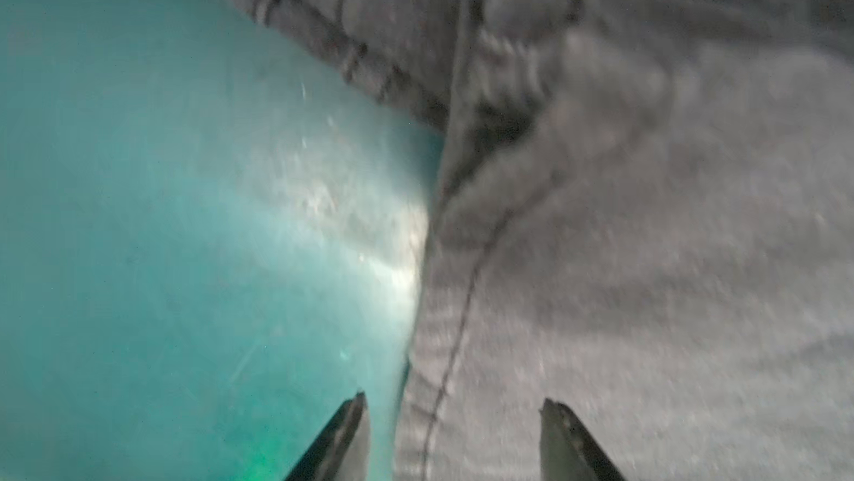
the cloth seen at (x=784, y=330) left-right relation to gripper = Right.
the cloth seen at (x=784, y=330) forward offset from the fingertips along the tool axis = 2.5 centimeters.
